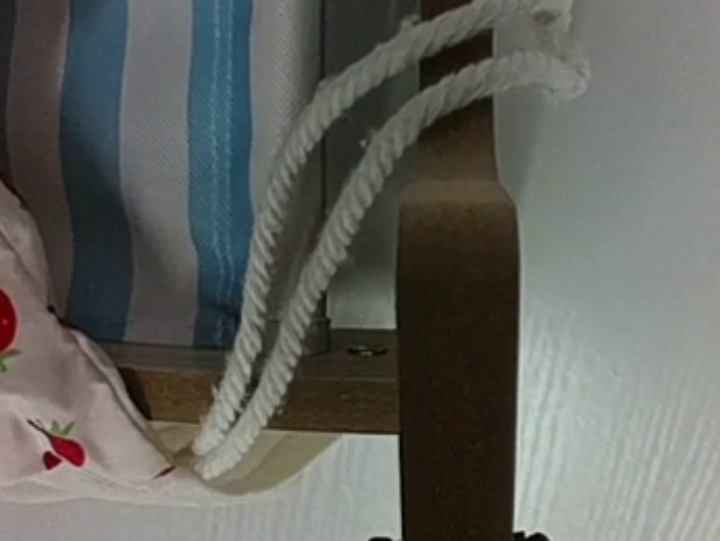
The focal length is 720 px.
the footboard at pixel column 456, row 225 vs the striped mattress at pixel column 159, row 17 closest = The footboard.
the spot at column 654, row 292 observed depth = 0.213m.
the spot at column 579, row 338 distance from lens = 0.221m.
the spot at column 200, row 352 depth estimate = 0.167m.
